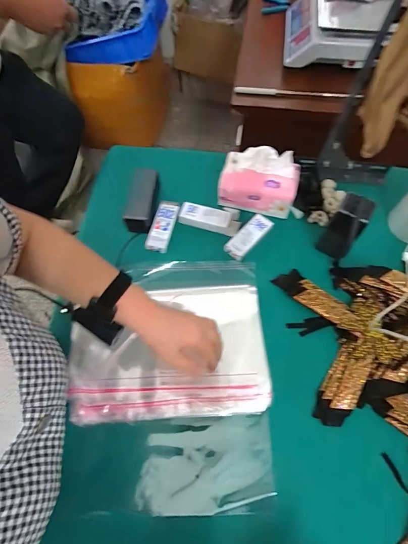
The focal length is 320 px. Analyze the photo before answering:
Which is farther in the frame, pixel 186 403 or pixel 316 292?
pixel 316 292

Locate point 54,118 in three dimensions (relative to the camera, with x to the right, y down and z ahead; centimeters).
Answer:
(-48.1, -49.4, 102.8)

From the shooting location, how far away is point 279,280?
1.962ft

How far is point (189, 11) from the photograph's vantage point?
63.30 inches

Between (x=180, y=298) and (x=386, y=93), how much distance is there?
1.382 feet

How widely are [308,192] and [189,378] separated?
1.437 ft

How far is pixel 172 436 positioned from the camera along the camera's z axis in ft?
1.774

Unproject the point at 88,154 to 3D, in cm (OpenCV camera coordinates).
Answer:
(-57.4, -58.7, 158.9)

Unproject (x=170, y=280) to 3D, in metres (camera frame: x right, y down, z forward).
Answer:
(-0.063, 0.017, 0.601)

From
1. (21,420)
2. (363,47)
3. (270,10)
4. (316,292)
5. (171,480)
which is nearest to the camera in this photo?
(21,420)

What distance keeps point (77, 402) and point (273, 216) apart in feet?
1.616

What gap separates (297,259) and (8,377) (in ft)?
1.670

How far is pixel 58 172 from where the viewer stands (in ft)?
3.800

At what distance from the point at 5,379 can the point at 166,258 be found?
16.10 inches

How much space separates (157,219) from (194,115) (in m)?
1.525

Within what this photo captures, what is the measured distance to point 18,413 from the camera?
249 mm

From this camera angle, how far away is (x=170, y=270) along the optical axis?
0.615m

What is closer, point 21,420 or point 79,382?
point 21,420

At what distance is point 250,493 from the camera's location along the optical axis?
1.516 feet

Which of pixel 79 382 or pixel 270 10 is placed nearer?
pixel 79 382

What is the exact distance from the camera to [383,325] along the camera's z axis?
1.814 feet

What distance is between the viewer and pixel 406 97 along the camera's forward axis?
37.8 cm

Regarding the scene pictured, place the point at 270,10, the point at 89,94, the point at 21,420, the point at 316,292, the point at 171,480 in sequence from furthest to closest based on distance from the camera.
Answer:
the point at 89,94
the point at 270,10
the point at 316,292
the point at 171,480
the point at 21,420
